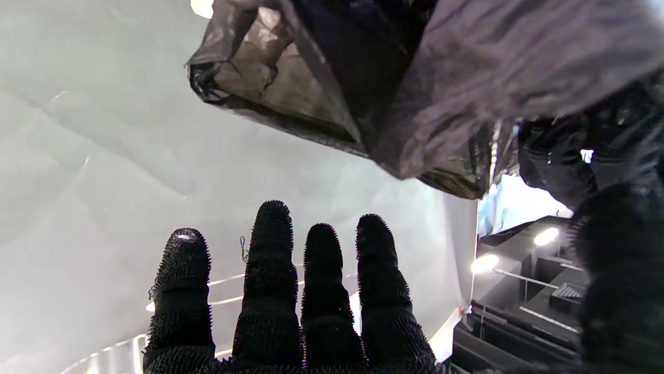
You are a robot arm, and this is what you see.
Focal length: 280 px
Q: I'm trying to figure out if pixel x=321, y=155 or pixel x=67, y=104 is closer to the camera. Which?
A: pixel x=67, y=104
Q: Please compare pixel x=58, y=43 and pixel x=193, y=124 and say which is nearer to the camera.
A: pixel x=58, y=43
Q: Distance from pixel x=381, y=174 to pixel x=60, y=62?
A: 24.4 inches
Q: How much distance separates the camera from pixel x=359, y=165?
A: 26.6 inches
Q: Please determine whether pixel x=381, y=174 is closer to the camera than pixel x=60, y=62.
A: no
